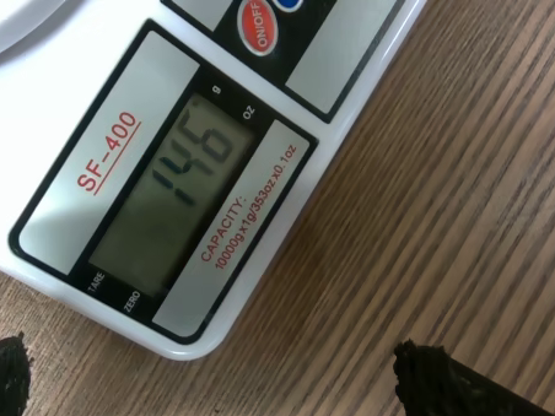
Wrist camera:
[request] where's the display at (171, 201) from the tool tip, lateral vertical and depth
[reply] The display at (171, 201) is 1.3 cm to the left, 3.1 cm up and 2.5 cm forward.
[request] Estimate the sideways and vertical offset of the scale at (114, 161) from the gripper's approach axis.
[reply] In the tool frame, pointing the fingers straight at the scale at (114, 161) calls for a shift of 2.7 cm to the left and 4.2 cm up.
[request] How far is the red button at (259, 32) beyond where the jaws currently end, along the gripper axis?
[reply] 4.6 cm.
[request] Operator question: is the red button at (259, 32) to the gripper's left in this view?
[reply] no
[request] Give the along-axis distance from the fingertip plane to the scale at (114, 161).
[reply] It's 2.6 cm.
